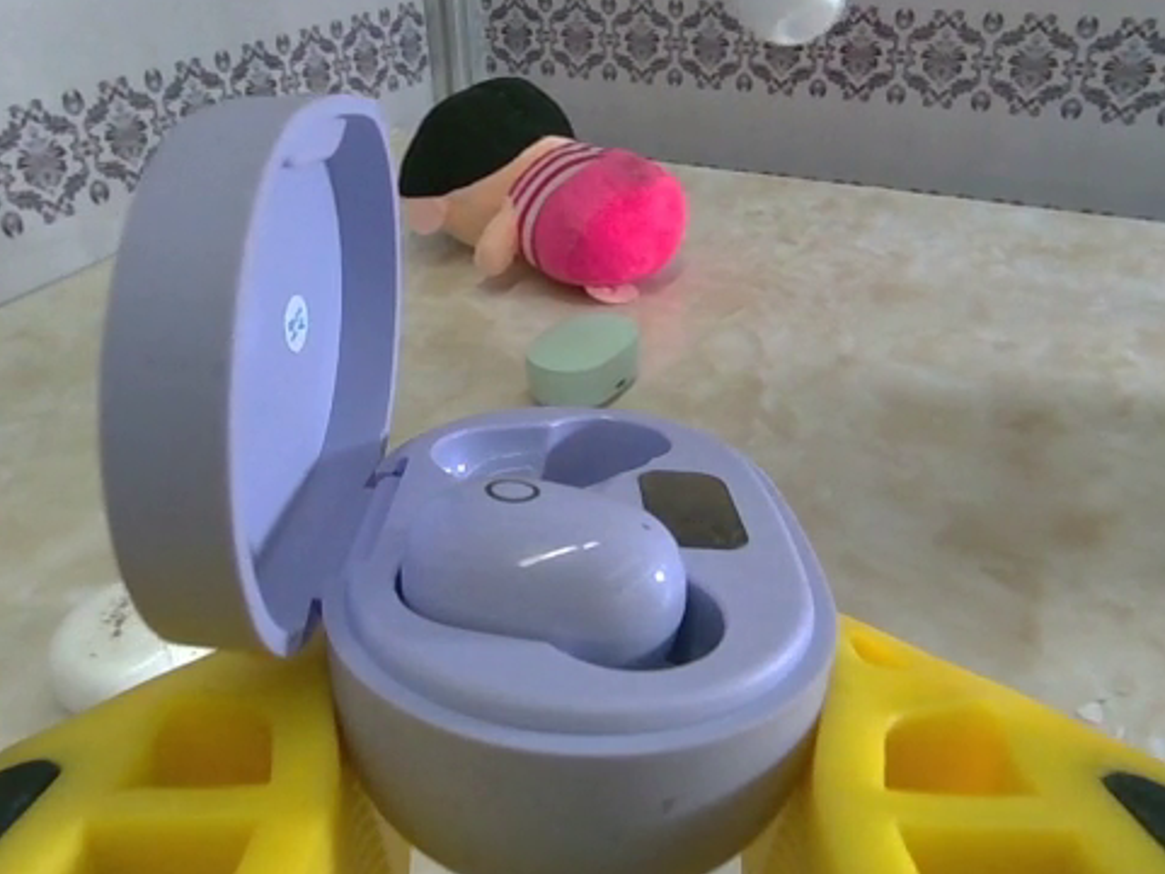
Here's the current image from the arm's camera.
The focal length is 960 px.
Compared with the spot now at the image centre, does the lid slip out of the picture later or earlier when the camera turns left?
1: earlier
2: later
2

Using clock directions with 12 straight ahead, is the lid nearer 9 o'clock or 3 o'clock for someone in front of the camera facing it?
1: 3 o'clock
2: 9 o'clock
1

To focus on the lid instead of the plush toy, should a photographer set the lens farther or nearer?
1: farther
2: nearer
2

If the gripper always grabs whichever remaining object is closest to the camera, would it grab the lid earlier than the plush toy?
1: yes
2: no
1

